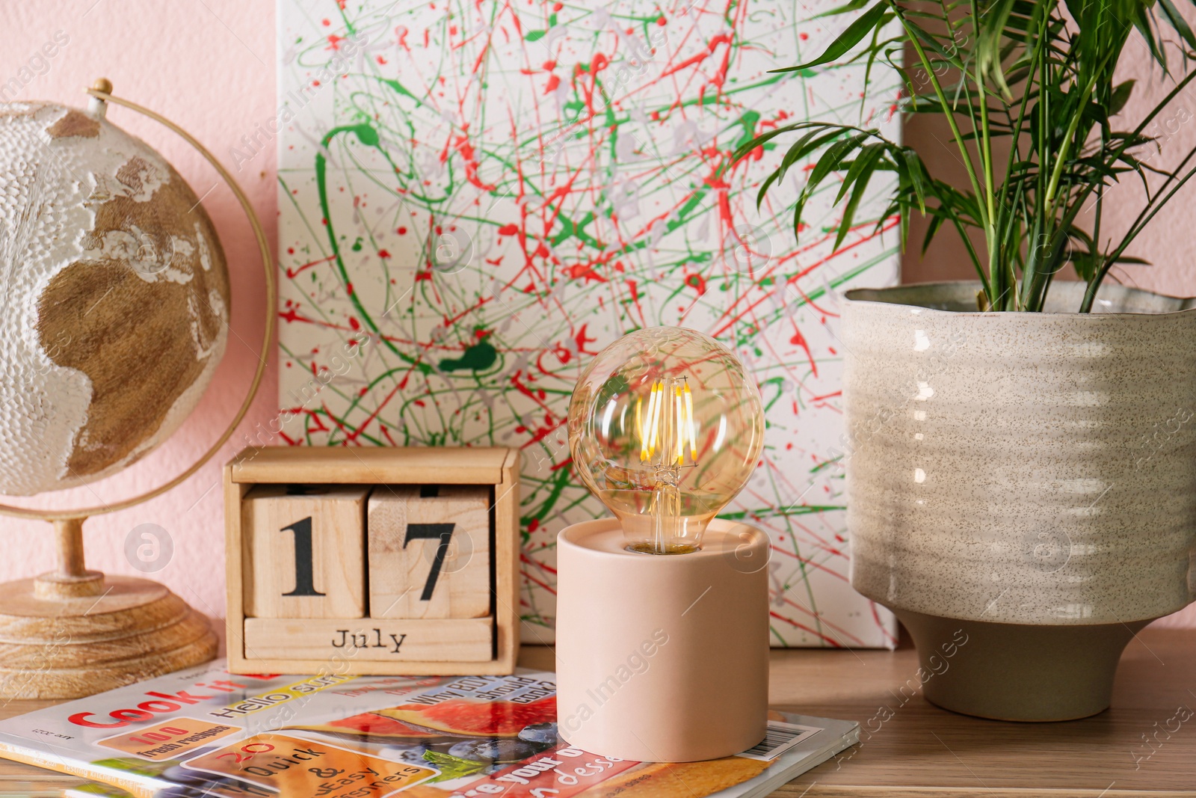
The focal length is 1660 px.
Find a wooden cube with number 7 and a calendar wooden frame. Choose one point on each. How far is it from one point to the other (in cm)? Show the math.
Wooden cube with number 7: at (430, 552), depth: about 80.3 cm
Calendar wooden frame: at (372, 475), depth: about 79.9 cm
Offset across the image: about 4.6 cm
Depth offset = 80.3 - 79.9 = 0.4 cm
Distance = sqrt(offset across the image^2 + depth offset^2) = sqrt(4.6^2 + 0.4^2) = 4.6 cm
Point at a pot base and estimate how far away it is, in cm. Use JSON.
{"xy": [1018, 665], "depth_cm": 74.5}
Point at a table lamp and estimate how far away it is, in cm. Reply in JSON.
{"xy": [664, 556], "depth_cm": 69.3}
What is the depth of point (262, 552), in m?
0.80
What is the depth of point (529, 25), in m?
0.86
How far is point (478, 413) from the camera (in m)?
0.88
